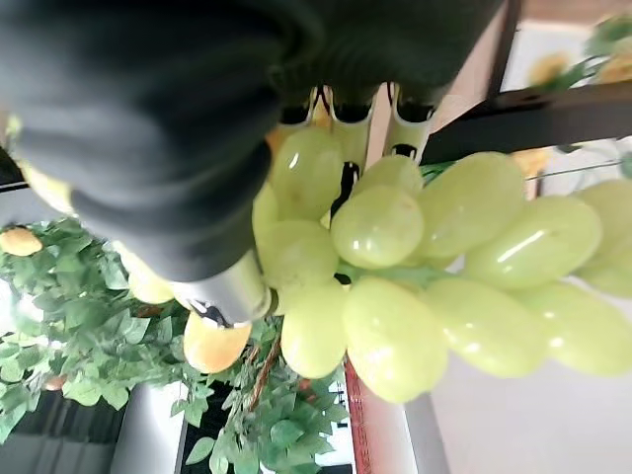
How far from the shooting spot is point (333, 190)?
0.116 metres

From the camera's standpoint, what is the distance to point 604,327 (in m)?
0.084

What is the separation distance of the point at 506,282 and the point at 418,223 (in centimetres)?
3.4

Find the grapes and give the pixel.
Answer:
(415, 267)

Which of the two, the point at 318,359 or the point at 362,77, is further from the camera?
the point at 318,359

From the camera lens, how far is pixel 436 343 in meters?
0.087

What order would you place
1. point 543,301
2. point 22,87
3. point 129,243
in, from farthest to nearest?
1. point 543,301
2. point 129,243
3. point 22,87

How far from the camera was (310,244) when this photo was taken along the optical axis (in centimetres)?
9.9

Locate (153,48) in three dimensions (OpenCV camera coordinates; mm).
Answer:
(-19, -27, 41)

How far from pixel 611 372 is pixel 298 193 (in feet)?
0.350

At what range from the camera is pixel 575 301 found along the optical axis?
0.088 metres

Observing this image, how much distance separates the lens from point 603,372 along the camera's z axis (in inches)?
3.38

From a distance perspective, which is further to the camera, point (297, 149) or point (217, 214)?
point (297, 149)

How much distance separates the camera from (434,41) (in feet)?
0.218

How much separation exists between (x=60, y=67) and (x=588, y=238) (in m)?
0.116

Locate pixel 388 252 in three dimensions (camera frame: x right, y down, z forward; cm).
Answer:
(2.4, 0.0, 8.6)

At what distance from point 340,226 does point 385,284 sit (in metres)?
0.022

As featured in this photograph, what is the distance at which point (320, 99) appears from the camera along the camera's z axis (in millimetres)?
201
